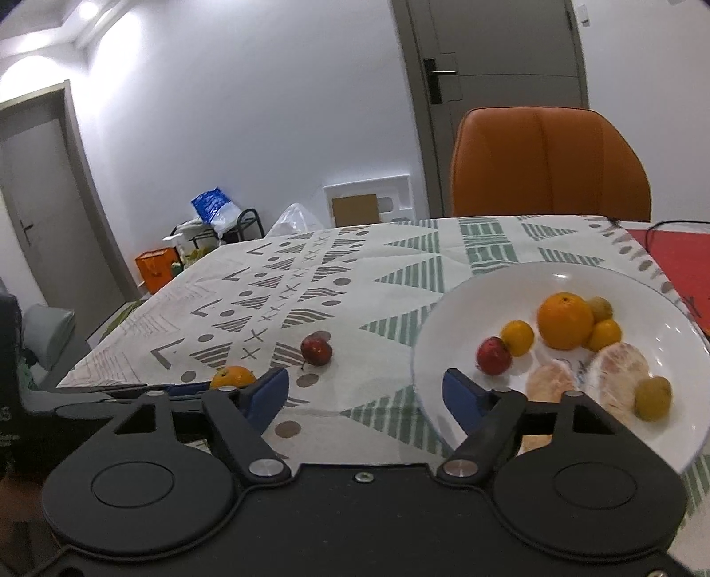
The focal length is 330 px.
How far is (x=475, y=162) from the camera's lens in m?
0.592

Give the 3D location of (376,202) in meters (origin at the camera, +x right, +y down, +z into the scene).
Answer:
(0.065, -0.475, 1.690)

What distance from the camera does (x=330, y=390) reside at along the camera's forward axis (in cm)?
23.3

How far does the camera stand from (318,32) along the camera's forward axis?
4.175ft

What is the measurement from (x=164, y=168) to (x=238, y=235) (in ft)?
2.641

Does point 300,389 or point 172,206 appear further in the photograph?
point 172,206

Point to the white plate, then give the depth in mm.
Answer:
[453,311], 232 mm

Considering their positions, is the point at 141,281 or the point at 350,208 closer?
the point at 350,208

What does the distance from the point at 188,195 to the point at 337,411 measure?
2.224 m

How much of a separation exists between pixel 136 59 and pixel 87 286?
176.3 cm

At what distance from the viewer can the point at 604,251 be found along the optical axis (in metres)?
0.306

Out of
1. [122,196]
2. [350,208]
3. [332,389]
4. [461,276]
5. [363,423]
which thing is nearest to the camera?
[363,423]

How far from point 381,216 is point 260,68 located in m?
1.083

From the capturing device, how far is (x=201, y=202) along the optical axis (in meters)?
1.729

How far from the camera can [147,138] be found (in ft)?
5.805

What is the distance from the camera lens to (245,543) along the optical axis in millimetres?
37

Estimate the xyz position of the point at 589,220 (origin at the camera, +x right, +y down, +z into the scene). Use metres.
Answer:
(0.320, -0.103, 0.383)

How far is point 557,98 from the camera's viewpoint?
118.6 cm
